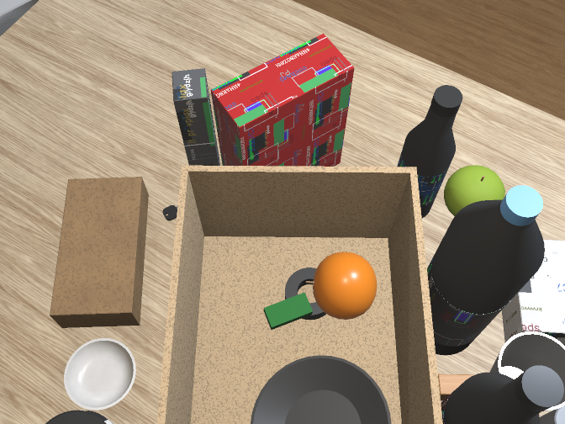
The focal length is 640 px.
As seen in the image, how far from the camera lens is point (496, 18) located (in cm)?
188.1

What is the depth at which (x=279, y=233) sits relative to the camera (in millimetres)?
844

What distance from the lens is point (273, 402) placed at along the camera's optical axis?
672 millimetres

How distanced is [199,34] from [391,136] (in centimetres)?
35.2

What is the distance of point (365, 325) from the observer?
797 mm

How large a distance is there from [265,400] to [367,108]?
18.68 inches

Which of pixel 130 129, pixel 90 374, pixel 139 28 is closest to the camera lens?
pixel 90 374

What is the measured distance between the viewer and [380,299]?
0.812m

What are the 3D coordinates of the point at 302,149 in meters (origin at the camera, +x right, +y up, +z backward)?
(0.025, 0.080, -0.812)

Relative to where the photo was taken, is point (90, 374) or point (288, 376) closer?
point (288, 376)

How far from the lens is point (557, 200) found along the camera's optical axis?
0.883m

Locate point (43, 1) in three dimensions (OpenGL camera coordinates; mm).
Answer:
(-399, 351, -1059)

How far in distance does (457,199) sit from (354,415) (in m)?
0.316

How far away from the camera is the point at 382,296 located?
815 millimetres

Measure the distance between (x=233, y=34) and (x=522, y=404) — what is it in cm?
73.9

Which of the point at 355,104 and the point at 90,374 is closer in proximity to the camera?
the point at 90,374

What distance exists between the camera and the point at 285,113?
2.366 feet

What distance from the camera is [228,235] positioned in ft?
2.788

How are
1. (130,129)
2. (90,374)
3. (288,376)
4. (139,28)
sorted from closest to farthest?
(288,376)
(90,374)
(130,129)
(139,28)

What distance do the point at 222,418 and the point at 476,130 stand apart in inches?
21.20

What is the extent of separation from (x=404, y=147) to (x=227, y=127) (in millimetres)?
211

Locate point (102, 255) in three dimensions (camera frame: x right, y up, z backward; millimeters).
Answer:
(-224, -54, -789)

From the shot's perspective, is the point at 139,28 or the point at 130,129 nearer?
the point at 130,129
